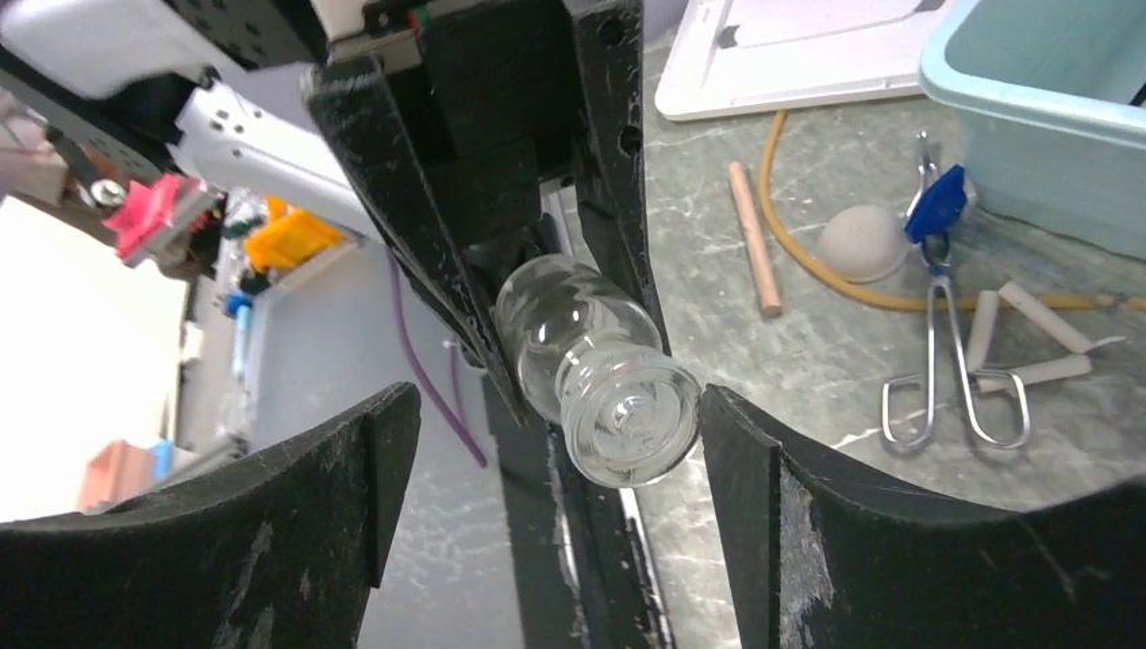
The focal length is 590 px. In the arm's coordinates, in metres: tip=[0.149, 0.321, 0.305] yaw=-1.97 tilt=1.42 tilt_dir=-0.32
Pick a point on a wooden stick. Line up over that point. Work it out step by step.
Wooden stick: pixel (738, 176)
Going straight down, the gripper lands at: (567, 399)
Gap right in the image ≈ 0.002 m
Gap up in the image ≈ 0.308 m
Image right, in the arm's axes = (cos(yaw), sin(yaw)) = (cos(-1.97), sin(-1.97)) = (-0.389, -0.921)
Image up, in the arm's axes = (-sin(yaw), cos(yaw)) = (0.921, -0.389)
Move = gap right * image right + gap up * image up = 0.002 * (-0.389, -0.921) + 0.308 * (0.921, -0.389) = (0.283, -0.122) m
Goal = tip + move = (0.149, 0.321) + (0.283, -0.122) = (0.432, 0.199) m
Distance to move = sqrt(0.283^2 + (-0.122)^2) = 0.308 m
Lined up before the move (within 0.02 m)? 0.308 >= 0.02, so no
